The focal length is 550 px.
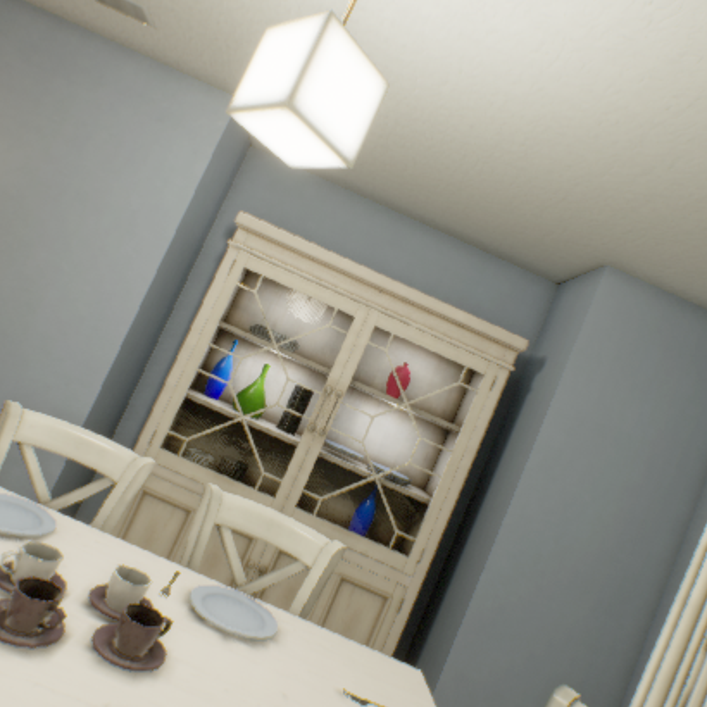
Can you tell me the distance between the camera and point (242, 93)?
110 centimetres

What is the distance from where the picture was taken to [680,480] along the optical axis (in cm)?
269

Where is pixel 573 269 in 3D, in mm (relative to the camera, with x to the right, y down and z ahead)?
(1151, -441, 2948)

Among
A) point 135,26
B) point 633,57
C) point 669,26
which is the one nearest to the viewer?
point 669,26

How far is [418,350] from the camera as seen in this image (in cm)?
304

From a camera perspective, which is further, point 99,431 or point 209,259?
point 209,259

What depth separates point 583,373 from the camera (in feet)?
8.79

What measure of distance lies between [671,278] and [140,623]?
2.56 metres

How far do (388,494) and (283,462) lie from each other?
0.59 meters

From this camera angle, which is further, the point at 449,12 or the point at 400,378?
the point at 400,378

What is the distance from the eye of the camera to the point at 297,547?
5.64 feet

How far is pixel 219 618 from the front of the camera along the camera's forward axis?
1.32m

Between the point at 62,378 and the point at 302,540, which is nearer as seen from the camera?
the point at 302,540

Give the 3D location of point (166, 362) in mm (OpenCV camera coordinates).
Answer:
(-1040, 52, 3018)

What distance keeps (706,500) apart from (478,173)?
1.85 metres

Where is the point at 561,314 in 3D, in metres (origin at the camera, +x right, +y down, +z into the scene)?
(1.11, -0.21, 3.00)

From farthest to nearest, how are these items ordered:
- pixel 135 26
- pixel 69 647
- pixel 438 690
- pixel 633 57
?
pixel 438 690
pixel 135 26
pixel 633 57
pixel 69 647

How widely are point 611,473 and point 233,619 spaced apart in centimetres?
200

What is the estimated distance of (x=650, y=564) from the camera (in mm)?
2648

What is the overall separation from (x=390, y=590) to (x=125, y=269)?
6.32 feet

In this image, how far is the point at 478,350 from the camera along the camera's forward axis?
2.66 metres

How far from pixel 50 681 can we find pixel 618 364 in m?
2.57

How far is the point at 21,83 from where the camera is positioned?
2534mm
